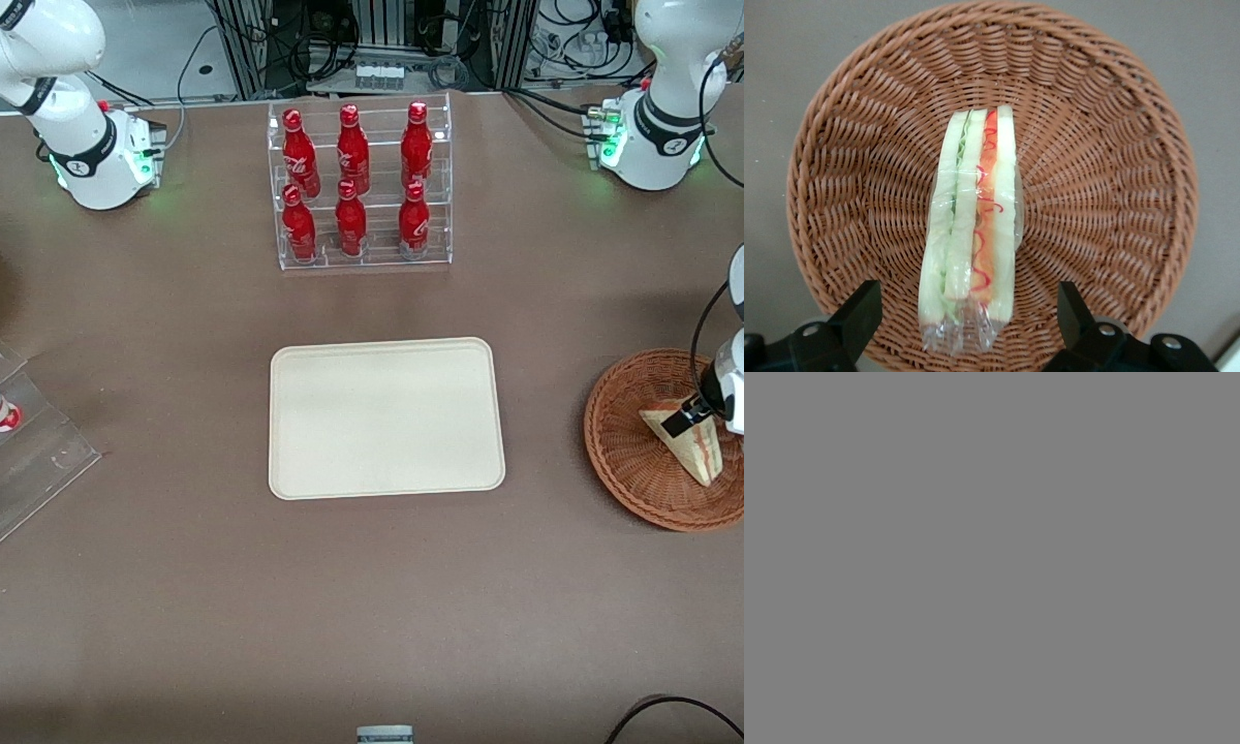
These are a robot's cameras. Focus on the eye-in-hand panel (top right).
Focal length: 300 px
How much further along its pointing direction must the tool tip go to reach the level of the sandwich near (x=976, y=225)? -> 0.7 cm
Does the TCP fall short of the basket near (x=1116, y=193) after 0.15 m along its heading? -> no
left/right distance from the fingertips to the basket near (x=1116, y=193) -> 11.6 cm to the right
